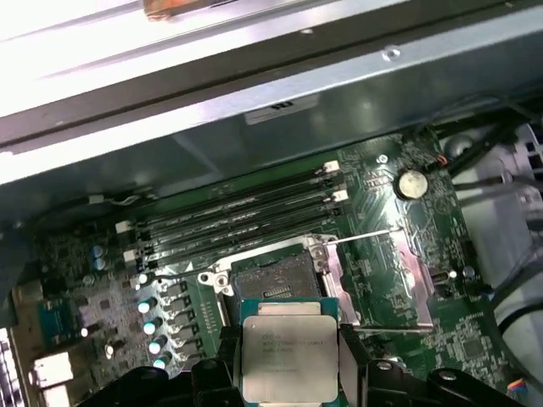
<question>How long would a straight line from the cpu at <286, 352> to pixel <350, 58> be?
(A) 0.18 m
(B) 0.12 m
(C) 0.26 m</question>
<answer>B</answer>
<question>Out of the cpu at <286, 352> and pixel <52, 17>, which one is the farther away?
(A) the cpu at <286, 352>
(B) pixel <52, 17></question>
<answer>B</answer>
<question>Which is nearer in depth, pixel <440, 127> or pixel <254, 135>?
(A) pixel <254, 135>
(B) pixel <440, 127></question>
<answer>A</answer>
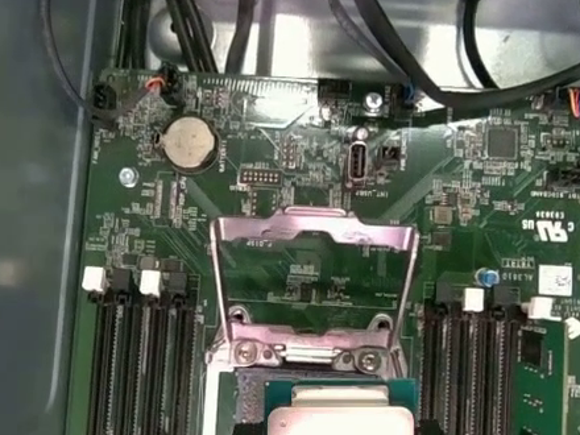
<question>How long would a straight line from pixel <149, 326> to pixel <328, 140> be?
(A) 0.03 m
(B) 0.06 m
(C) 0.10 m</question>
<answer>C</answer>
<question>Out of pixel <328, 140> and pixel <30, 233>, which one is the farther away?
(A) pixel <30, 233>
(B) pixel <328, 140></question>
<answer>B</answer>
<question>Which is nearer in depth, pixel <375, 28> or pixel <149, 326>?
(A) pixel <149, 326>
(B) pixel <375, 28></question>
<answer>B</answer>
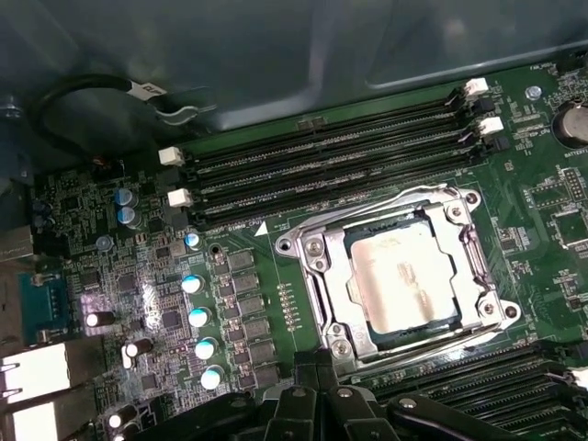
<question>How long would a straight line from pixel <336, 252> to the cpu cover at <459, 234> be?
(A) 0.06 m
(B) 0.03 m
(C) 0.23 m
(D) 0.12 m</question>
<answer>A</answer>
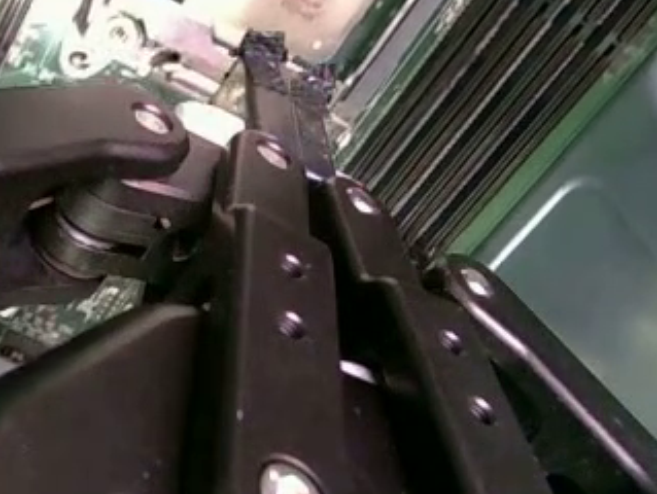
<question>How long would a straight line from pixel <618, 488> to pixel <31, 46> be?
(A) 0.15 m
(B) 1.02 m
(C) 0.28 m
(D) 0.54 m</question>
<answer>A</answer>
